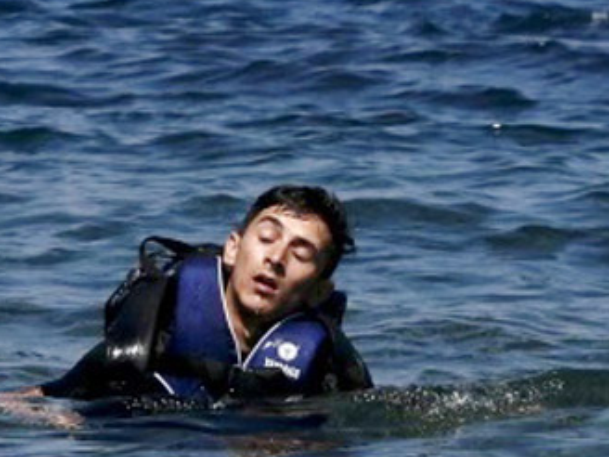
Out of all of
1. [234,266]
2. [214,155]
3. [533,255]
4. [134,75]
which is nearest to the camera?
[234,266]

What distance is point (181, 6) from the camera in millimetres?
21467

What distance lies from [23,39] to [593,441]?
10.6 metres

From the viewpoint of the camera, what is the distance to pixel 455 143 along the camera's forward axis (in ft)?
50.9

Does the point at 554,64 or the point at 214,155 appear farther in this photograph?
the point at 554,64

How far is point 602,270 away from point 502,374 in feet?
6.50

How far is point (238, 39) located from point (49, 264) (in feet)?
24.0

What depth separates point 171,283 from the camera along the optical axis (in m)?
9.47

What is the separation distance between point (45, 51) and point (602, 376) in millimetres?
9243

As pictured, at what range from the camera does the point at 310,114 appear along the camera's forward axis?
1645cm

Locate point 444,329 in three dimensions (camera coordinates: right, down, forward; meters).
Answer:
(0.55, 0.40, 11.28)

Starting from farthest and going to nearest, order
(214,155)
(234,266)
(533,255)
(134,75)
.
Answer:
(134,75), (214,155), (533,255), (234,266)

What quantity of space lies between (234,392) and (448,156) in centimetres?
581

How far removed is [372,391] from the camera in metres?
9.86

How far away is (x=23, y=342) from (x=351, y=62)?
7662 millimetres

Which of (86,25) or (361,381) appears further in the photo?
(86,25)

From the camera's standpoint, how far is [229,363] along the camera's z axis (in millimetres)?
9439

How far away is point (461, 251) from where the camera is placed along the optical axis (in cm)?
1275

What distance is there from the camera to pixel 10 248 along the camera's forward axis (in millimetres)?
12631

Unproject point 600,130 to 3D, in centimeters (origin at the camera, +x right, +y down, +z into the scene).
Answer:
(165, -54, 1599)

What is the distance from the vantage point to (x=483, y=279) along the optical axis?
12181 millimetres

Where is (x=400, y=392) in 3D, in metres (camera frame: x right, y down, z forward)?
(0.33, 0.57, 9.97)
